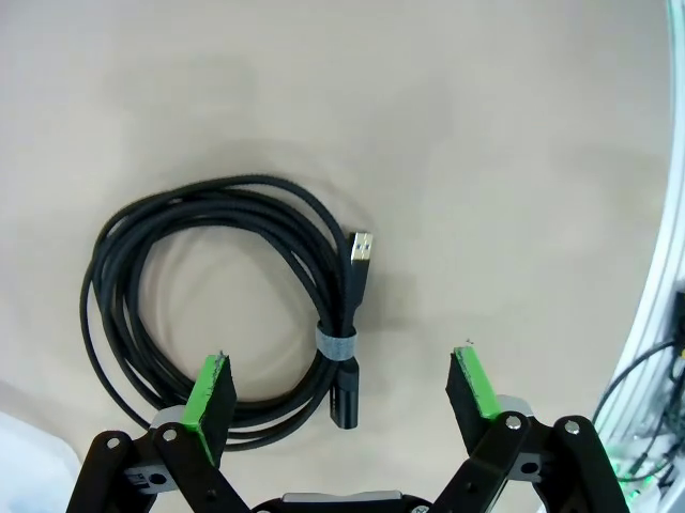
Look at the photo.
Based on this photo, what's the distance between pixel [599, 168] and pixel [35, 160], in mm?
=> 311 mm
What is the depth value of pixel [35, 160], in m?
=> 0.16 m
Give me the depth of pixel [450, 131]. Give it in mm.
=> 168 mm
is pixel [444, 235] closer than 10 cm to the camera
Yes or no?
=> No
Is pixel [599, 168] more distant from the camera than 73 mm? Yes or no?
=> Yes
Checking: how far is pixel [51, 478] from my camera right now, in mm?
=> 174 mm
